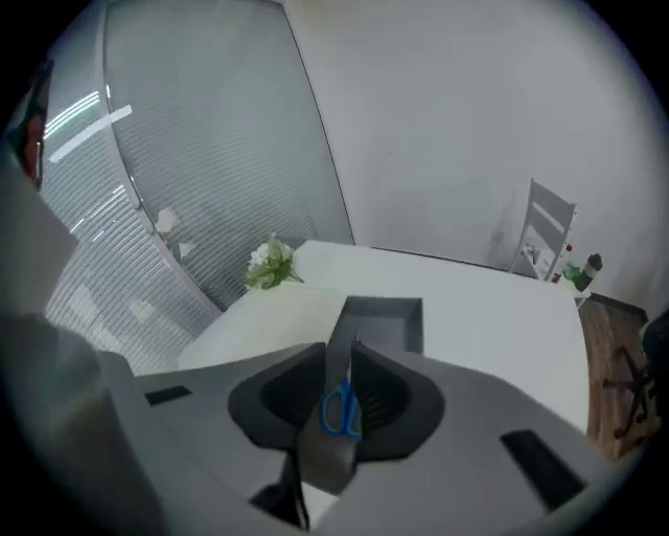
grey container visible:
Yes
